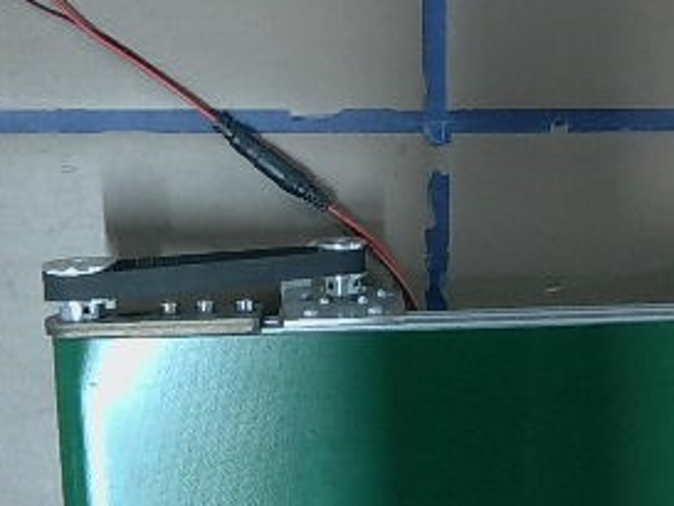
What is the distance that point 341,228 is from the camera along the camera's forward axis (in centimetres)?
49.4

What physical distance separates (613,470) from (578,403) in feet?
0.096

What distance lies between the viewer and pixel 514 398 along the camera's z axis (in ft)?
1.416

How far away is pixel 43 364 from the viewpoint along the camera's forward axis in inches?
19.91

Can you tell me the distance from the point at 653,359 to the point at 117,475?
206 mm

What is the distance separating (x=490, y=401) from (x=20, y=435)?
21.4cm

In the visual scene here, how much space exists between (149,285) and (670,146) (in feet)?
0.748

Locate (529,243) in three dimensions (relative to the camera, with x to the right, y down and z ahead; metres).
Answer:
(0.083, -0.004, 0.496)

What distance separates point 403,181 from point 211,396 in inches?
5.05

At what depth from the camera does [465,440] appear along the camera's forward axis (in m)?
0.434

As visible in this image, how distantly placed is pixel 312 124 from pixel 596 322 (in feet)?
0.479

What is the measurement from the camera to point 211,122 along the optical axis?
48.6cm

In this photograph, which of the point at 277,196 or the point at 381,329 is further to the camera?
the point at 277,196

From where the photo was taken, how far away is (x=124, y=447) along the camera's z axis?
434 millimetres

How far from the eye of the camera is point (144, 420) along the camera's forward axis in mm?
432

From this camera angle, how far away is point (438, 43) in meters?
0.481

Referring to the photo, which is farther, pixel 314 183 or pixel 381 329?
pixel 314 183

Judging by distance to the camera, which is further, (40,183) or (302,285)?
(40,183)

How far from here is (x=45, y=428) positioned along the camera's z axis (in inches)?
20.11

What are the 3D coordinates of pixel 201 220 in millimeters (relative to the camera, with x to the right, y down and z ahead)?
(-59, -14, 494)

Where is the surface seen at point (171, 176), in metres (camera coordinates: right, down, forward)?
(-0.071, -0.033, 0.491)
